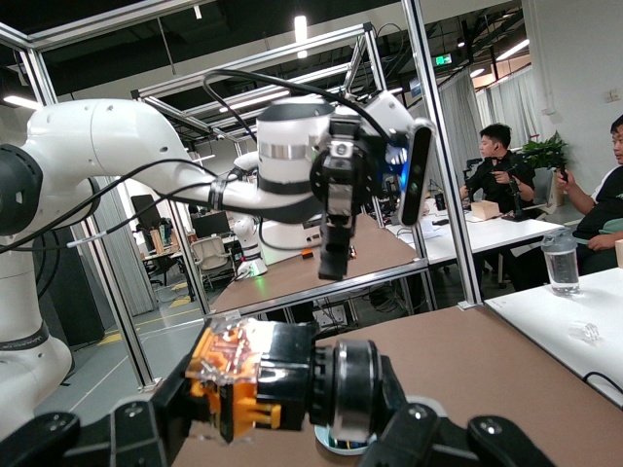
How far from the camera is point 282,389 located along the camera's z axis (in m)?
0.122

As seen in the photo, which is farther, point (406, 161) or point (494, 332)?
point (494, 332)

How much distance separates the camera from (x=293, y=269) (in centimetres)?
251.3

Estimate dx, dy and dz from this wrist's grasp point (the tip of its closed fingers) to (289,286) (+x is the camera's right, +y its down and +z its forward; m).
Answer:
(-0.125, 0.228, 1.951)

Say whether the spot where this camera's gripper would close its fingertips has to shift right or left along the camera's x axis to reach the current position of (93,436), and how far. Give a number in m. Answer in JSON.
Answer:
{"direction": "left", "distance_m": 0.053}

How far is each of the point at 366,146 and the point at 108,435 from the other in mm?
319

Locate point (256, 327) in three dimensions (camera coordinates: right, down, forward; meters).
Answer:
(-0.022, 0.035, 0.144)

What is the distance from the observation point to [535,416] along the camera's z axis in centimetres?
71.6

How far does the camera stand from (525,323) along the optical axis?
106.1 centimetres

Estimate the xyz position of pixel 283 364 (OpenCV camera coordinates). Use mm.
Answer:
(-10, 44, 127)

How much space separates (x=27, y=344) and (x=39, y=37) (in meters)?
0.967

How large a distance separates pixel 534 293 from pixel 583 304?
0.159m

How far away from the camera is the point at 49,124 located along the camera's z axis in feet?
1.484

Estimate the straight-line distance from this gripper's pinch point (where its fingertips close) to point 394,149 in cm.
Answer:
26.9

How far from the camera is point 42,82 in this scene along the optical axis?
3.696 feet

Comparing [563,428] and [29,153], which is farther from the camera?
[563,428]

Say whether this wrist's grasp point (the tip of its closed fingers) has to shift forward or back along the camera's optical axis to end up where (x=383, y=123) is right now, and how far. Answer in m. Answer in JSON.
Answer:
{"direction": "forward", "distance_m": 0.212}

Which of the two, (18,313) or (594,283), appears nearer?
(18,313)

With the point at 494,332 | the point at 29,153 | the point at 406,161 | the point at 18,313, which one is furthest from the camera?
the point at 494,332

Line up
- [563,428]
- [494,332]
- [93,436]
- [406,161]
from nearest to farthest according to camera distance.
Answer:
1. [93,436]
2. [406,161]
3. [563,428]
4. [494,332]

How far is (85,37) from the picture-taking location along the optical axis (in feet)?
3.618

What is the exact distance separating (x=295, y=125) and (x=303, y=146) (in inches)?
0.90

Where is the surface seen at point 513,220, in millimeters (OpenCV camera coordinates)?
(1236, -92, 2318)

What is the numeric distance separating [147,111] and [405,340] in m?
0.968

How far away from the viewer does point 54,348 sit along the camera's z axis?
1.999 feet

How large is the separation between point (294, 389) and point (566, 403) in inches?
32.87

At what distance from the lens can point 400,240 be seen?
2.512m
